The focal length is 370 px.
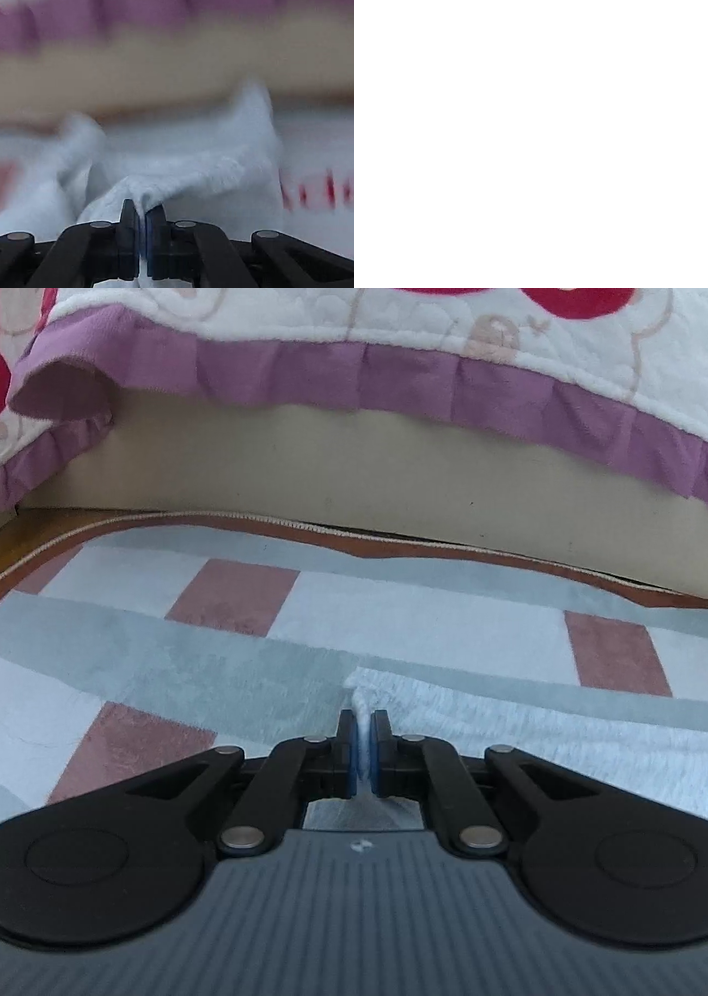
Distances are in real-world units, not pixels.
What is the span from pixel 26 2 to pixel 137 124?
0.434ft

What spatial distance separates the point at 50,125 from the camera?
339 mm

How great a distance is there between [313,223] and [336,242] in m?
0.019

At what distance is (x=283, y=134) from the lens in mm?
263

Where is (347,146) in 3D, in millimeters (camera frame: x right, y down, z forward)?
(117, 3, 240)

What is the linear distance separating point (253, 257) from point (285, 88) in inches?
8.04

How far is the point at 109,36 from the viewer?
25.8 cm

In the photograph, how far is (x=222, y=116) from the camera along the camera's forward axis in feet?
0.927

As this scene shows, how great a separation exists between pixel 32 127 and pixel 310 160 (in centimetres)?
25.2

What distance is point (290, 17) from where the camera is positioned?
0.731ft

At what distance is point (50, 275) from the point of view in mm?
68

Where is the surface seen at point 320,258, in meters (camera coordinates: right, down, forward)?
(0.033, 0.026, 0.080)

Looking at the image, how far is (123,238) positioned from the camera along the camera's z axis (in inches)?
3.84

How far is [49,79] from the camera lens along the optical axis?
0.994 ft

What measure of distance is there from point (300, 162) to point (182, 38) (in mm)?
116

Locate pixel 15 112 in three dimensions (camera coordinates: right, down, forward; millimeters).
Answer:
(-156, -30, 343)

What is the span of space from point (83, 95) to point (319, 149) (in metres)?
0.193

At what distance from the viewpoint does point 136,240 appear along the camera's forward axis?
100 millimetres
